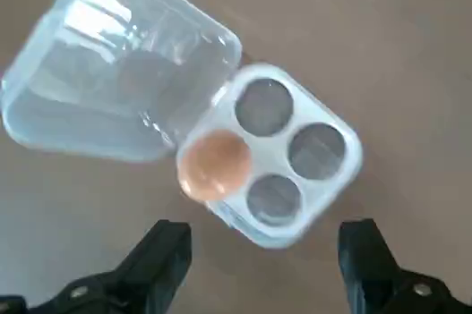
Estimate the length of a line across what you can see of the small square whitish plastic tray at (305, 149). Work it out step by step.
Real span ≈ 10.3 cm
Edge pixels: (210, 109), (326, 207)
Apparent span = sqrt((326 - 210)^2 + (207 - 109)^2) = 152 px
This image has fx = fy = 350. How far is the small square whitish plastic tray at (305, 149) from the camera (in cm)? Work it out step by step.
Depth = focal length * real span / apparent span = 350 * 10.3 / 152 = 23.7 cm
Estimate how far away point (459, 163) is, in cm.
25.8
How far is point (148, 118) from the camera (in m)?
0.229
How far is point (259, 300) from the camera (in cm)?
28.2
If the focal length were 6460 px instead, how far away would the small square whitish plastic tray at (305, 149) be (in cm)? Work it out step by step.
Depth = focal length * real span / apparent span = 6460 * 10.3 / 152 = 437.8 cm
